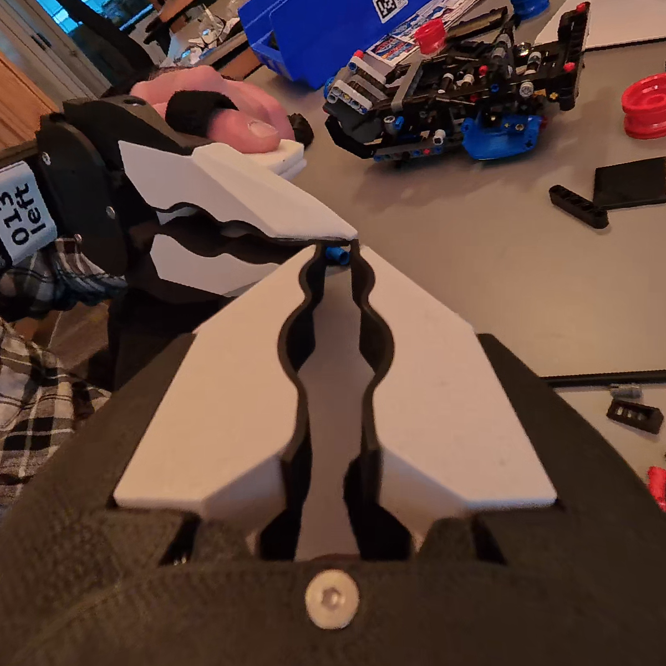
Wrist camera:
<question>I need to know which of the point at (233, 93) and the point at (612, 61) is farther from the camera.</question>
<answer>the point at (612, 61)</answer>
<question>Okay, how far behind the point at (467, 463) does the point at (415, 331) sit?</question>
<answer>2.5 centimetres</answer>
<question>Can you measure the point at (496, 625) to the point at (612, 61)?</question>
<answer>36.8 centimetres</answer>
<question>Out of the point at (415, 167) and the point at (496, 625), which is closer in?</question>
<answer>the point at (496, 625)</answer>
<question>please estimate depth for the point at (319, 9)</question>
<answer>48.4 centimetres</answer>
<question>If you stretched a string from the point at (415, 167) straight to the point at (233, 93), how long would it be?</question>
<answer>17.7 centimetres</answer>
